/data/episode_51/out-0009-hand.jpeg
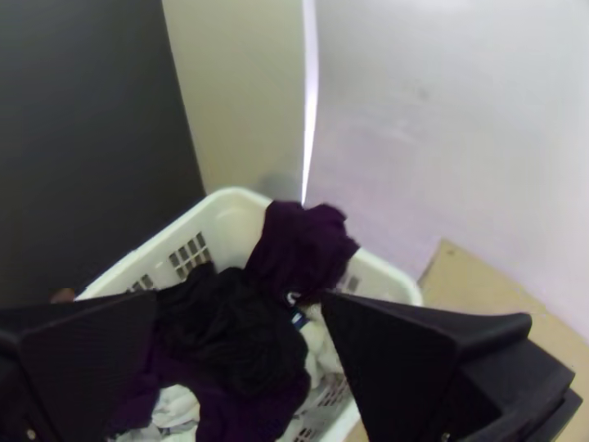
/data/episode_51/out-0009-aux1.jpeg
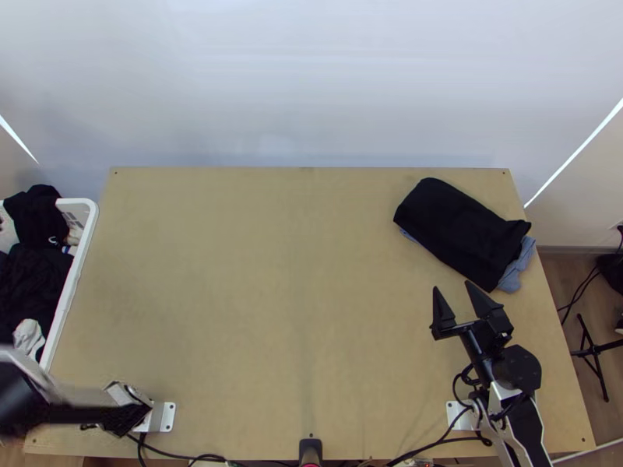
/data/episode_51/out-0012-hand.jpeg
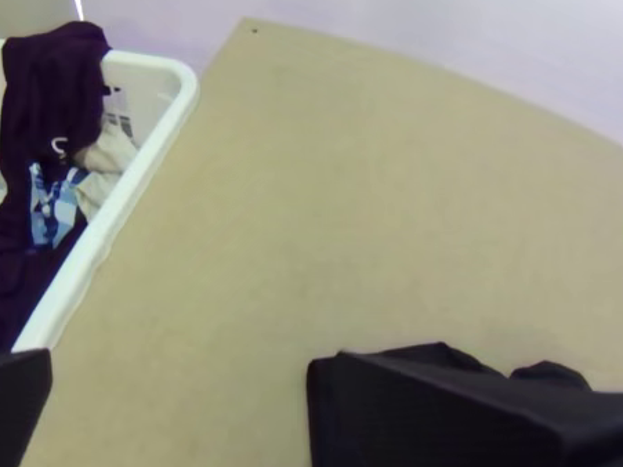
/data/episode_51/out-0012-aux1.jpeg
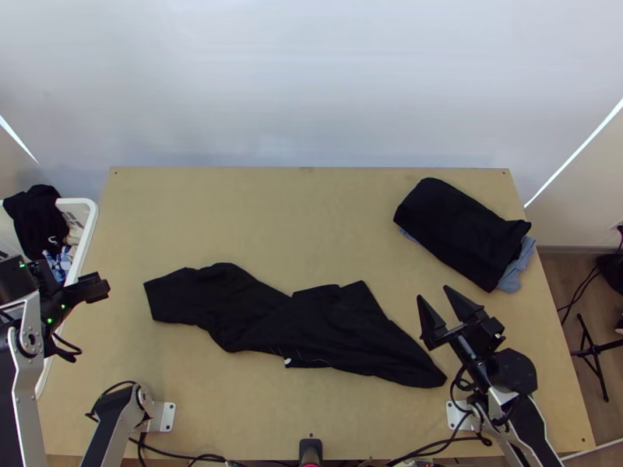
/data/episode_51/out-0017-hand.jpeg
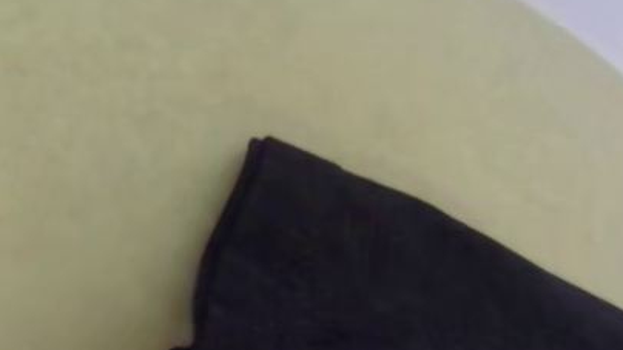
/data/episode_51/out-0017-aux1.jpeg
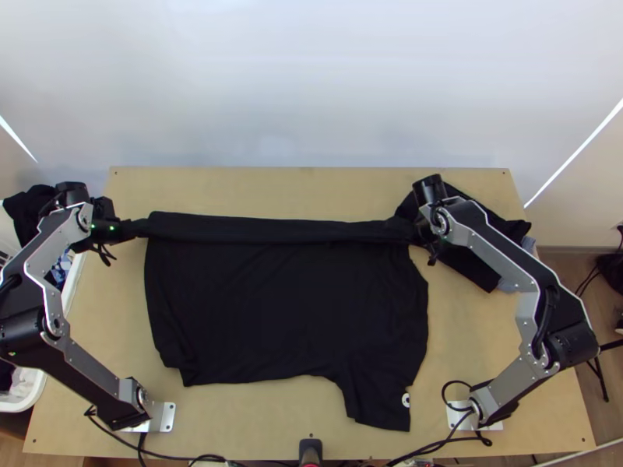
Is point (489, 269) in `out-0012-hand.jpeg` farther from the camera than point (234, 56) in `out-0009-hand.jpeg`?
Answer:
No.
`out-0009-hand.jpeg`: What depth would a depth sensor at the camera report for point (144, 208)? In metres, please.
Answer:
About 0.983 m.
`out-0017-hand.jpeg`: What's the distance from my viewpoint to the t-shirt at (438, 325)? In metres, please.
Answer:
About 0.183 m.
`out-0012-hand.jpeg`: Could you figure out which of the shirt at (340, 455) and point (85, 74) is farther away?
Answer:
Point (85, 74).
